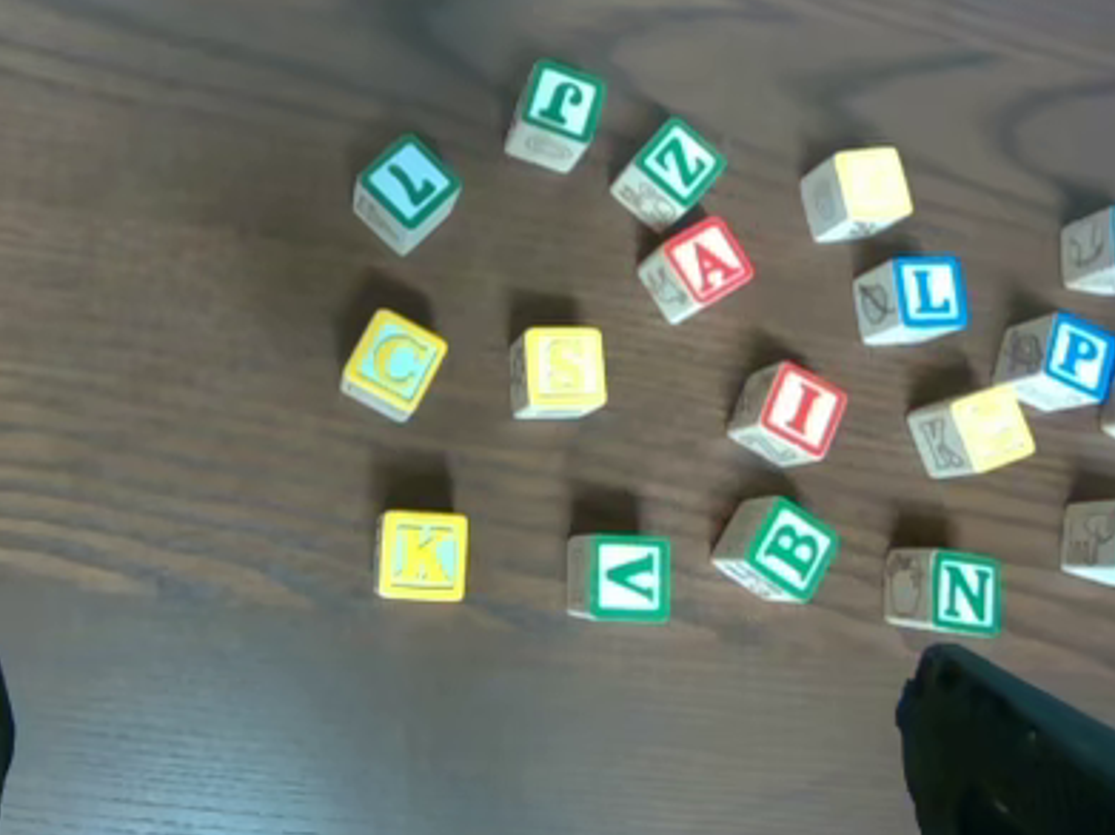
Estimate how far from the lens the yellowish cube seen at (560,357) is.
35.0 centimetres
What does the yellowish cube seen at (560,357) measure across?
3.4 centimetres
